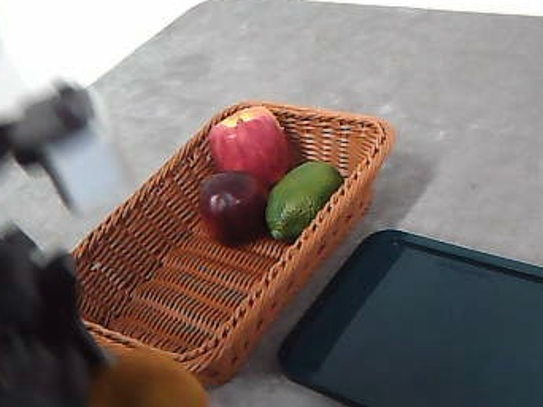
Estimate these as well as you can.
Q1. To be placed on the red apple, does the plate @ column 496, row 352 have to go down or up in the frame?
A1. Up

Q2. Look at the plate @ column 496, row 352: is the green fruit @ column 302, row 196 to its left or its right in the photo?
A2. Left

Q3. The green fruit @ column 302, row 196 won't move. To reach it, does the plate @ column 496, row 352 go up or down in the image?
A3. Up

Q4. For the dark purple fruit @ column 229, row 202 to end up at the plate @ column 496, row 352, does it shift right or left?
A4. Right

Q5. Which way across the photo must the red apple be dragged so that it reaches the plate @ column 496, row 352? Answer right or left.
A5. Right

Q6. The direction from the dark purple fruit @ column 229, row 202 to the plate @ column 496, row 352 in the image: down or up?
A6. Down

